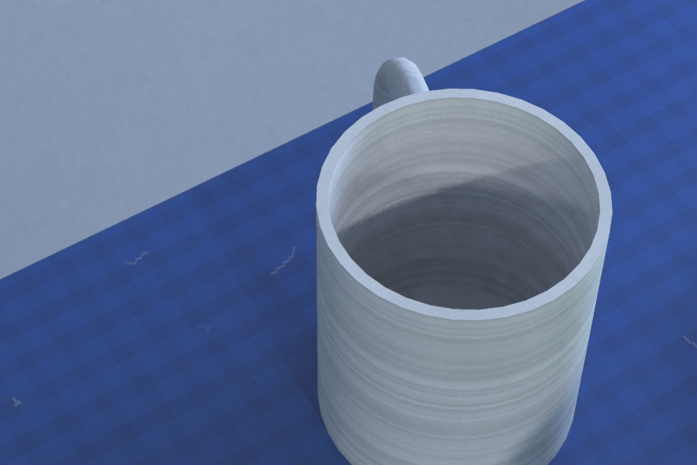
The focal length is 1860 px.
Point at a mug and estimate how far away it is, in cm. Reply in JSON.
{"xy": [455, 243], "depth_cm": 52.5}
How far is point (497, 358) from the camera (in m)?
0.449
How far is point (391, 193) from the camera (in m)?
0.501
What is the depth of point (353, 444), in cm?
50.0
